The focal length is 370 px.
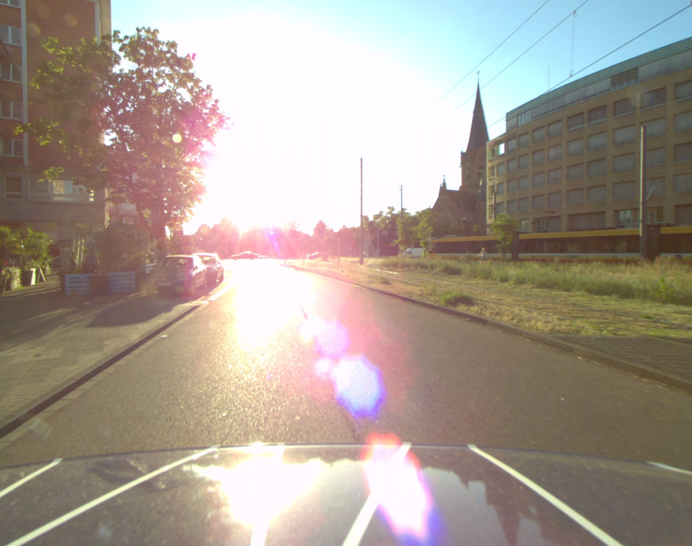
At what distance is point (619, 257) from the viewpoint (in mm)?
36823

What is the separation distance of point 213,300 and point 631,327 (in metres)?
11.0

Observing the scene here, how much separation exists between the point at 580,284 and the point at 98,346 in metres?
14.7

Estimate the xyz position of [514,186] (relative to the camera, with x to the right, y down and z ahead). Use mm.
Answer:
(27377, -14897, 68840)

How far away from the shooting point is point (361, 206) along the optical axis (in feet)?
132

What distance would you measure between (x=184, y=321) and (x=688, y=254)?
3856cm

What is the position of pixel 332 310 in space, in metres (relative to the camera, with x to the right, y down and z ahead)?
(-0.50, 1.01, 10.21)

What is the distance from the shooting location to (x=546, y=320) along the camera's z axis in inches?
355

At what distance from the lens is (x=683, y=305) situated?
1146 cm

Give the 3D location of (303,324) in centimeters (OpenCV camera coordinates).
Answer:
(-106, 116, 851)

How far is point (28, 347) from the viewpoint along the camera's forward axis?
5.93 metres

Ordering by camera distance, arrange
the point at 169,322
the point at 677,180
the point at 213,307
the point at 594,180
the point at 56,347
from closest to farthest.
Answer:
the point at 56,347, the point at 169,322, the point at 213,307, the point at 677,180, the point at 594,180

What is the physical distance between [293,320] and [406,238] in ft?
99.3

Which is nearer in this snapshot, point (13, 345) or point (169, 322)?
point (13, 345)

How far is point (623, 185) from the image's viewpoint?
5433cm

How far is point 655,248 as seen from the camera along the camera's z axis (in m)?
35.0

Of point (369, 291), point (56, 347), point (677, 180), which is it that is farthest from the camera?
point (677, 180)

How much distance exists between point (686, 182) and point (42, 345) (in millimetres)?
62954

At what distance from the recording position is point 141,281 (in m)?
13.5

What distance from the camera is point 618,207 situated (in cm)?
5471

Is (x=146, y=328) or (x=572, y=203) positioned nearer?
(x=146, y=328)

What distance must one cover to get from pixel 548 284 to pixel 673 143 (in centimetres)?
4838
